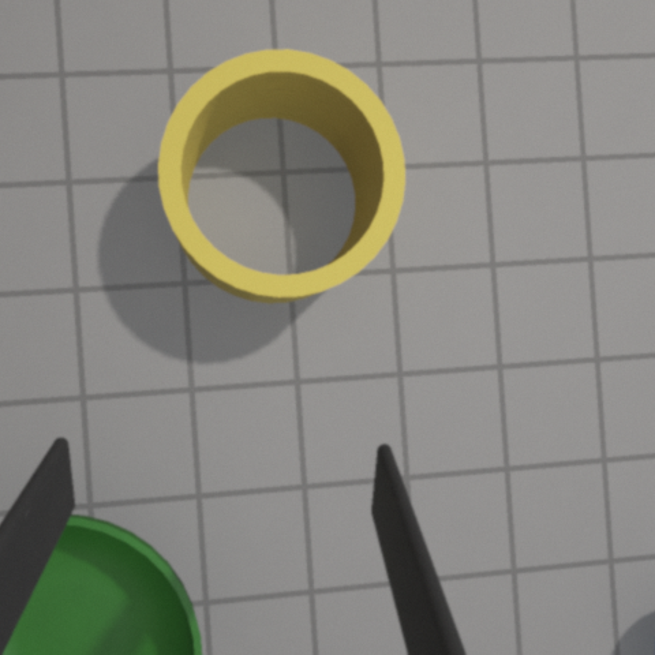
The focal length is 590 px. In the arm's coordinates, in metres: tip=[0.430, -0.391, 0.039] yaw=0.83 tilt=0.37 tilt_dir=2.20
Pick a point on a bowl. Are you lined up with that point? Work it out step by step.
Bowl: pixel (79, 598)
Spot straight below the gripper: (222, 417)
Offset right in the picture ≈ -0.060 m
Offset up in the picture ≈ -0.078 m
Picture right, in the arm's axes = (cos(yaw), sin(yaw)) = (cos(0.83), sin(0.83)) = (0.675, 0.738)
Picture up, in the arm's axes = (-sin(yaw), cos(yaw)) = (-0.738, 0.675)
Move = offset right · picture right + offset up · picture up = -0.060 · (0.675, 0.738) + (-0.078) · (-0.738, 0.675) = (0.017, -0.097) m
Target = tip + move = (0.430, -0.391) + (0.017, -0.097) = (0.447, -0.488) m
Length of the move = √(0.017² + (-0.097)²) = 0.098 m
Lined up (within 0.02 m)? 0.098 ≥ 0.02, so no
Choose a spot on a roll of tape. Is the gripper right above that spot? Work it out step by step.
Roll of tape: pixel (306, 104)
Spot straight below the gripper: (222, 417)
Offset right in the picture ≈ 0.032 m
Offset up in the picture ≈ 0.134 m
Picture right, in the arm's axes = (cos(yaw), sin(yaw)) = (cos(0.83), sin(0.83)) = (0.675, 0.738)
Picture up, in the arm's axes = (-sin(yaw), cos(yaw)) = (-0.738, 0.675)
Move = offset right · picture right + offset up · picture up = 0.032 · (0.675, 0.738) + 0.134 · (-0.738, 0.675) = (-0.077, 0.114) m
Target = tip + move = (0.430, -0.391) + (-0.077, 0.114) = (0.353, -0.277) m
Length of the move = √((-0.077)² + 0.114²) = 0.138 m
Lined up (within 0.02 m)? 0.138 ≥ 0.02, so no
